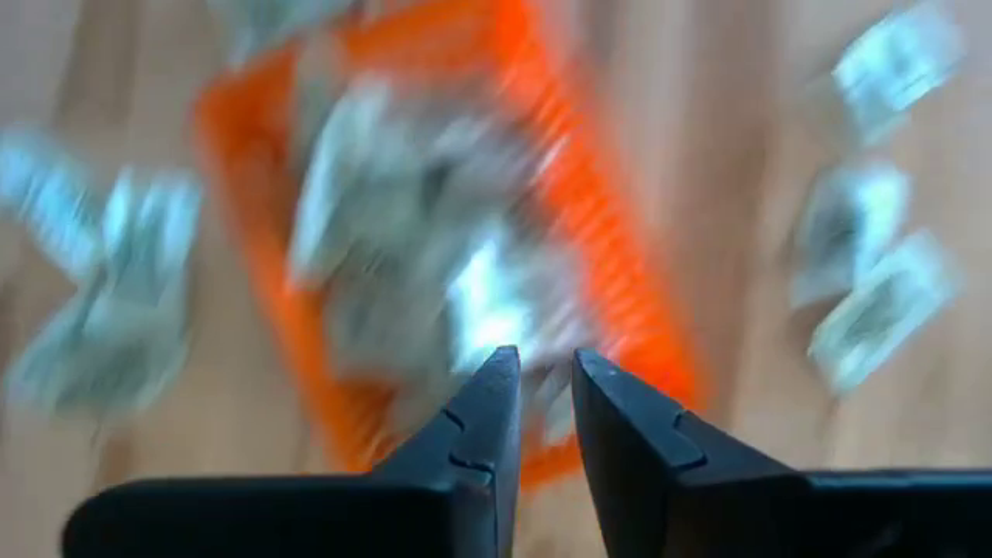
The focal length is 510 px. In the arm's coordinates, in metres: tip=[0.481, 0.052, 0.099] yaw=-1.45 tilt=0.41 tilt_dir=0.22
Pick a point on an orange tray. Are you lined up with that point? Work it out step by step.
Orange tray: pixel (445, 37)
Spot straight below the gripper: (539, 338)
Offset right in the picture ≈ -0.040 m
Offset up in the picture ≈ 0.123 m
Picture right, in the arm's axes = (cos(yaw), sin(yaw)) = (cos(-1.45), sin(-1.45)) = (0.121, -0.993)
Picture up, in the arm's axes = (-sin(yaw), cos(yaw)) = (0.993, 0.121)
Move = offset right × picture right + offset up × picture up = -0.040 × (0.121, -0.993) + 0.123 × (0.993, 0.121) = (0.117, 0.055) m
Target = tip + move = (0.481, 0.052) + (0.117, 0.055) = (0.598, 0.107) m
Length of the move = √(0.117² + 0.055²) = 0.129 m
Lined up (within 0.02 m)? 0.129 ≥ 0.02, so no
